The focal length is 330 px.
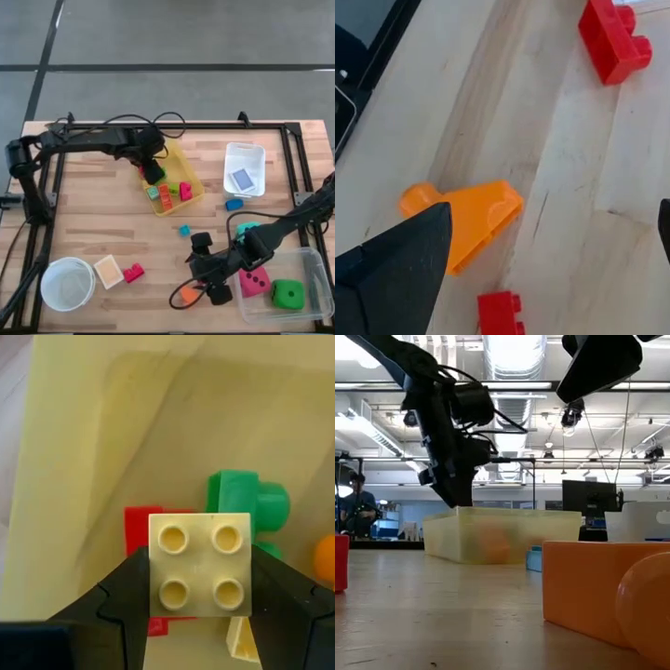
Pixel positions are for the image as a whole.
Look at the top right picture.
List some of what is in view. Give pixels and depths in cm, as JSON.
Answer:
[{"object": "orange block", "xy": [466, 221], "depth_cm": 20.1}]

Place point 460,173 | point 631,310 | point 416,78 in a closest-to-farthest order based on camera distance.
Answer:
point 631,310
point 460,173
point 416,78

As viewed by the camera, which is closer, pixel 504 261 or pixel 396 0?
pixel 504 261

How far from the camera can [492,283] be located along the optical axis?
219mm

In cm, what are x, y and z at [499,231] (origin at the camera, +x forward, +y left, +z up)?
(22.5, 0.2, -4.3)

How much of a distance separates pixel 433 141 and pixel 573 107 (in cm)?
11.2

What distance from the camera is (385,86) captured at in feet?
0.895

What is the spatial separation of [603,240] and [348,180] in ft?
0.608

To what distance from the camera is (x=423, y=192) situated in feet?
0.701

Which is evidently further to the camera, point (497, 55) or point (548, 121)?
point (497, 55)

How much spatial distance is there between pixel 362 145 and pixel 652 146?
0.719 feet

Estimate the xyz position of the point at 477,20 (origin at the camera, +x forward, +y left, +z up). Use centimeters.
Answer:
(29.1, 2.1, 12.9)

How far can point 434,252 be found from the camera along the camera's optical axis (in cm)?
9.2

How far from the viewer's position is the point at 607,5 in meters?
0.252

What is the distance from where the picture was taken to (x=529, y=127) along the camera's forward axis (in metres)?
0.255

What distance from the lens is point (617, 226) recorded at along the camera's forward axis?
0.744 ft

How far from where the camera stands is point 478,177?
24.4 cm

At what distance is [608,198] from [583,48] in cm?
13.3
